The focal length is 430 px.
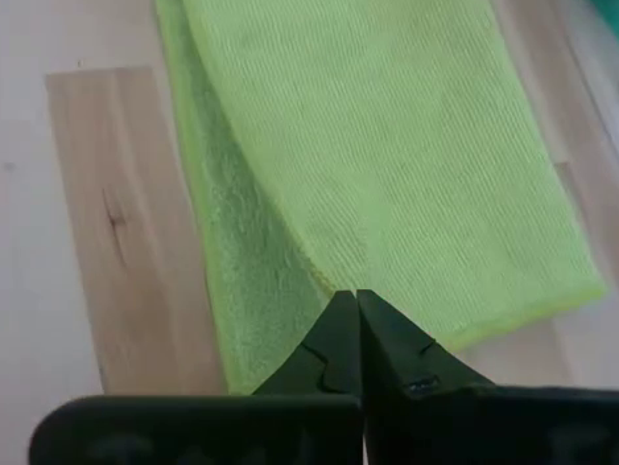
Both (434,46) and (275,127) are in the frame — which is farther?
(434,46)

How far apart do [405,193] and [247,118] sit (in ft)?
0.231

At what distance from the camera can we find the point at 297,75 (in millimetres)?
179

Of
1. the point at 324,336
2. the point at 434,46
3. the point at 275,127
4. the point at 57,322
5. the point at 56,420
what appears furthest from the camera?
the point at 434,46

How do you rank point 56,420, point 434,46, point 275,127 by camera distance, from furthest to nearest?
point 434,46 > point 275,127 > point 56,420

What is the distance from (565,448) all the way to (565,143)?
0.216 metres

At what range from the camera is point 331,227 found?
0.541 feet

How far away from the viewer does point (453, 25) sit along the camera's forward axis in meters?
0.201

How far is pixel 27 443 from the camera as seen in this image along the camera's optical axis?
126 mm

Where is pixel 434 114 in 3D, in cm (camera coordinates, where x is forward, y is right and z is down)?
(19.0, 5.5, -5.2)

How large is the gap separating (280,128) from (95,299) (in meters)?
0.091

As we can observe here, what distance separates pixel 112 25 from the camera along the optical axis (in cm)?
16.5

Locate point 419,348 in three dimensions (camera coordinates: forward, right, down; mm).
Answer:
(74, 19, 20)

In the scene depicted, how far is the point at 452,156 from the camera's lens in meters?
0.187

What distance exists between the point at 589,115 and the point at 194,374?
0.749 ft

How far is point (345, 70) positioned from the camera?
185 mm

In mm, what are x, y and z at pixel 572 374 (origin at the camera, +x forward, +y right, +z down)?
(182, 112, 60)

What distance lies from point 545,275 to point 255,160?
0.433ft

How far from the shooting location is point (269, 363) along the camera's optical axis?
14.8 centimetres

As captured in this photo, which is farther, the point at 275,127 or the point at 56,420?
the point at 275,127

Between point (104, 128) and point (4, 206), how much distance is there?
0.042 meters

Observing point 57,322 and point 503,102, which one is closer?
point 57,322

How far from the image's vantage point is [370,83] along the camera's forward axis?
0.612 ft
